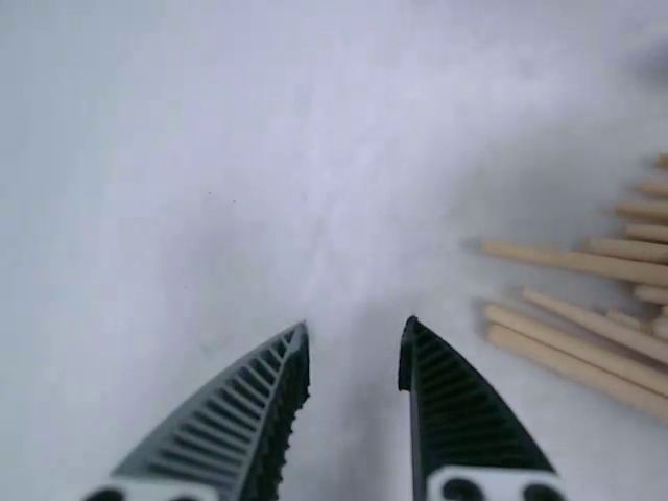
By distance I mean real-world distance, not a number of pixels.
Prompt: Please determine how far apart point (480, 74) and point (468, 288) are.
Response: 8.2 cm

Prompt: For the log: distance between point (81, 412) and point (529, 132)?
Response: 19.3 cm

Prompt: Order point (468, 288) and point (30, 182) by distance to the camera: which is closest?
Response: point (468, 288)

